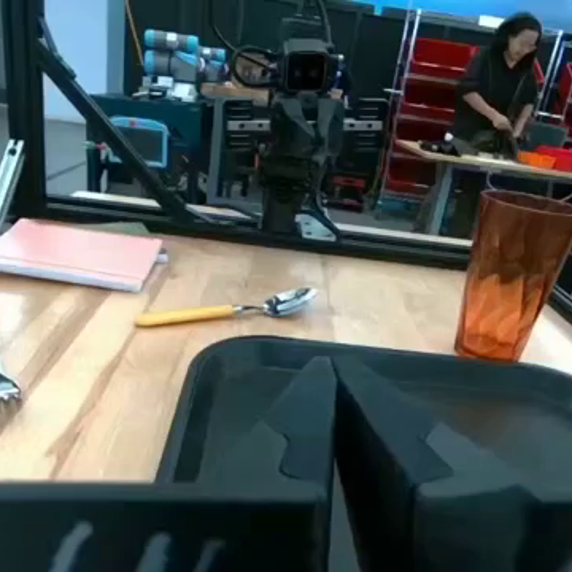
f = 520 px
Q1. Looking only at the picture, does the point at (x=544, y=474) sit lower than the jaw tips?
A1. Yes.

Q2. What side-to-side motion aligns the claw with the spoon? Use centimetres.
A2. It's 0.4 cm left.

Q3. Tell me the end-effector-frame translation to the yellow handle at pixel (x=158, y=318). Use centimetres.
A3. It's 12.7 cm left, 13.9 cm down and 34.6 cm forward in the gripper's frame.

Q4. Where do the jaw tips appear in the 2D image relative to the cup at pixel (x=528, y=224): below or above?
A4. The jaw tips appear below the cup at pixel (x=528, y=224) in the 2D image.

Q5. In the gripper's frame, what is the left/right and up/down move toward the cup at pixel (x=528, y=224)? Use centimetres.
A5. In the end effector's frame, pointing the fingers straight at the cup at pixel (x=528, y=224) calls for a shift of 19.7 cm right and 4.6 cm down.

